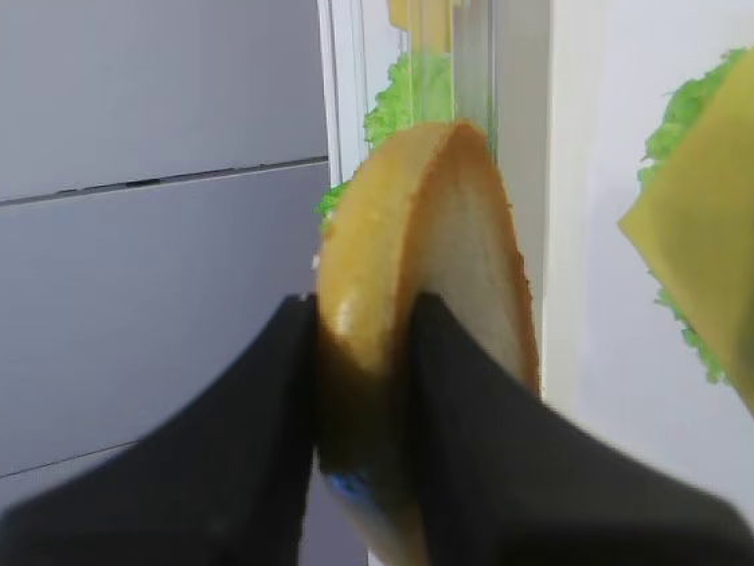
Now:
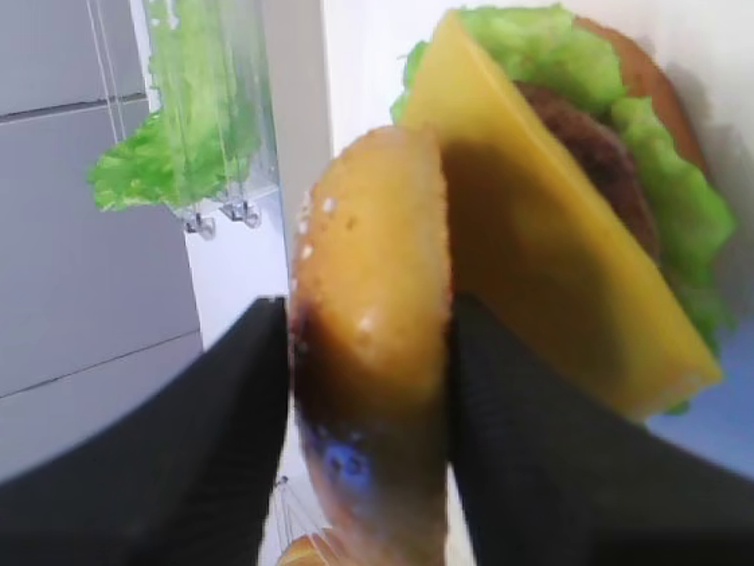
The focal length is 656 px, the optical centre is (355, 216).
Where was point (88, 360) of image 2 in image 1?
hidden
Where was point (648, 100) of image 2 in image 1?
out of view
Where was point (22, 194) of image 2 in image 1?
[192, 245]
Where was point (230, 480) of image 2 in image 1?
on the gripper
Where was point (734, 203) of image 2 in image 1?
out of view
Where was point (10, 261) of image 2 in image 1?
[174, 306]
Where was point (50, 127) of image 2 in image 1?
[222, 186]
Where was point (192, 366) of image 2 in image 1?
on the gripper
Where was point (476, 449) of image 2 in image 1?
on the gripper
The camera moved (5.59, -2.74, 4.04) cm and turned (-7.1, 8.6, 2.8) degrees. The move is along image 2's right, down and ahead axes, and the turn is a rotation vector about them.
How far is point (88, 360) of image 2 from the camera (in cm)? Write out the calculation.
Match in image 1: hidden, so can't triangulate
Estimated depth ≈ 96.4 cm
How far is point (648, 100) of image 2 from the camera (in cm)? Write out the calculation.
Match in image 1: out of view, so can't triangulate
Estimated depth ≈ 14.2 cm
